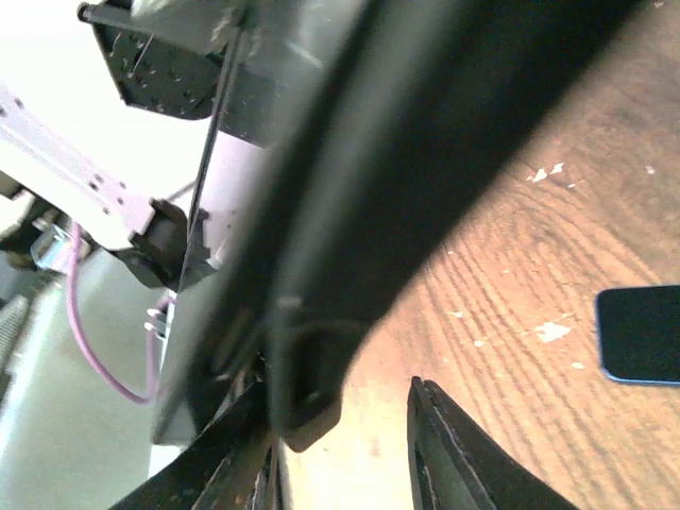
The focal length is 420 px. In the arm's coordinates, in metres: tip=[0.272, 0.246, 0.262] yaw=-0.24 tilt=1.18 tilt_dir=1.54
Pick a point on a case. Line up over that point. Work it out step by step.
Case: at (646, 335)
Going straight down, the gripper lands at: (344, 404)
Gap right in the image ≈ 0.114 m
Gap up in the image ≈ 0.106 m
Image right, in the arm's axes = (cos(yaw), sin(yaw)) = (cos(-0.24), sin(-0.24)) = (0.971, -0.238)
Image up, in the arm's axes = (-sin(yaw), cos(yaw)) = (0.238, 0.971)
Move = gap right × image right + gap up × image up = 0.114 × (0.971, -0.238) + 0.106 × (0.238, 0.971) = (0.136, 0.076) m
Target = tip + move = (0.272, 0.246) + (0.136, 0.076) = (0.408, 0.322) m
Length of the move = √(0.136² + 0.076²) = 0.156 m
Lined up already (within 0.02 m)? 0.156 ≥ 0.02, so no
